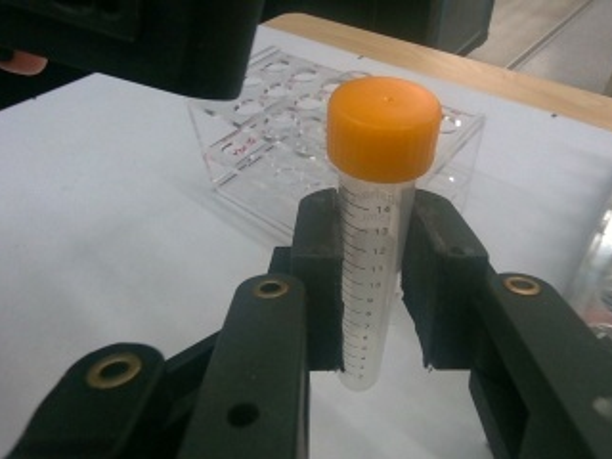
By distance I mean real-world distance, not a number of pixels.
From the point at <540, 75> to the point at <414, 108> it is 2.106 meters.
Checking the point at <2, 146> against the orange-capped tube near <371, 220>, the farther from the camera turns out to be the point at <2, 146>.
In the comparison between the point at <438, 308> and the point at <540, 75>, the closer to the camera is the point at <438, 308>.
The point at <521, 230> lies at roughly 0.248 meters from the camera.
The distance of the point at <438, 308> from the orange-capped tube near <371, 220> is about 0.022 meters.
